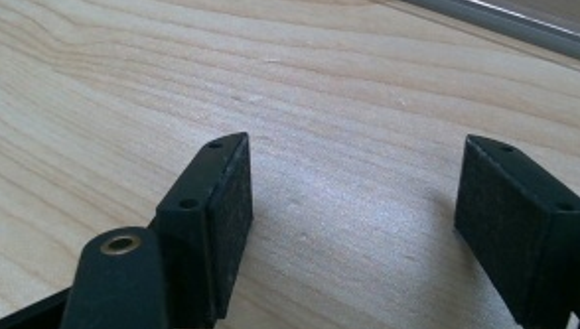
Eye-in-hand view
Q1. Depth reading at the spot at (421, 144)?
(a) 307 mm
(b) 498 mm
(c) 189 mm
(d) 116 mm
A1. d

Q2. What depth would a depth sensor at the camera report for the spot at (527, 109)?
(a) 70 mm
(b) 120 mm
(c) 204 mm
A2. b

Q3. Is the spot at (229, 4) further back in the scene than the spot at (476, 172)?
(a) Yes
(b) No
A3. a

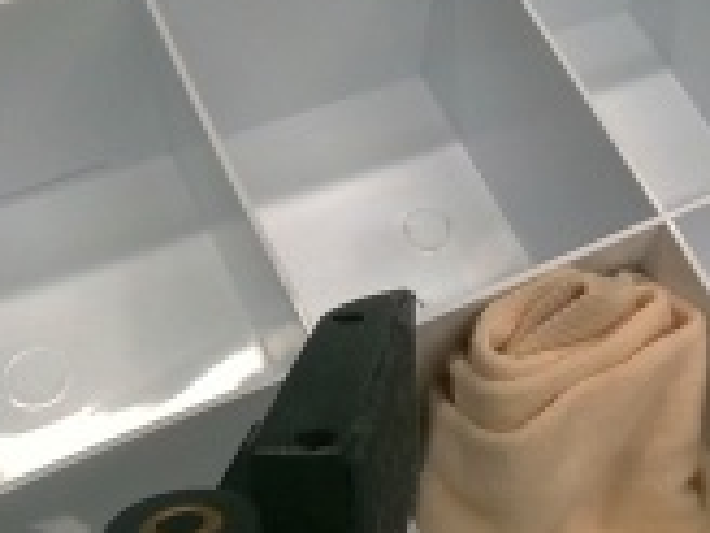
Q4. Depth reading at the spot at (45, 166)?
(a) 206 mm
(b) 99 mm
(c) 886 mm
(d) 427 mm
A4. a

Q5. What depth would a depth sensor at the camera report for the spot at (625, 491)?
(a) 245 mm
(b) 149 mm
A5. b

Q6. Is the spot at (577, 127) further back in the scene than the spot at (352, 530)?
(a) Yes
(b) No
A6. a

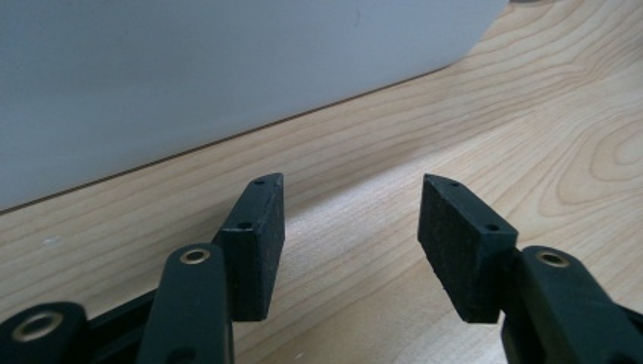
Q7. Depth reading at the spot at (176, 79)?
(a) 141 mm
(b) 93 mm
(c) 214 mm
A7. b

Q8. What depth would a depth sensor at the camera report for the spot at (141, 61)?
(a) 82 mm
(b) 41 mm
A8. a

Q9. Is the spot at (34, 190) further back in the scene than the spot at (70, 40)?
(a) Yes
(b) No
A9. a

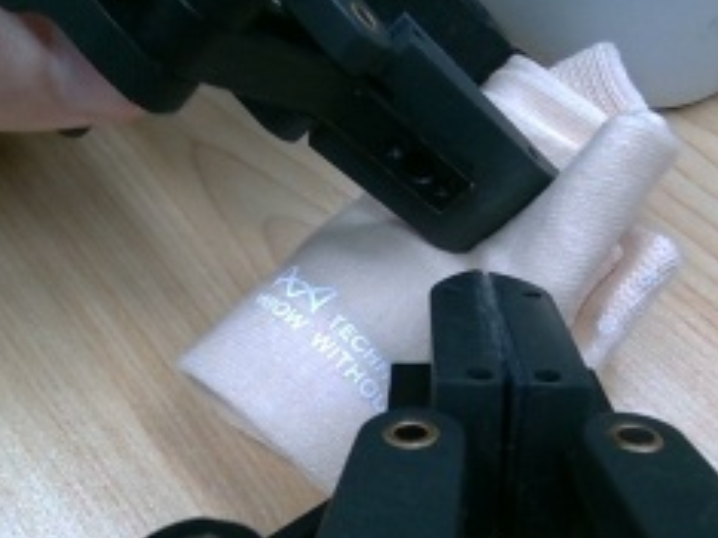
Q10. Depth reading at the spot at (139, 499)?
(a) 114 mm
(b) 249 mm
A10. a

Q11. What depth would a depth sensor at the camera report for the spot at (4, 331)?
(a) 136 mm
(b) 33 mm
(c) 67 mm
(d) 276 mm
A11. a

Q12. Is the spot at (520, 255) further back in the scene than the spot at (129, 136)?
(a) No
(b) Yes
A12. a

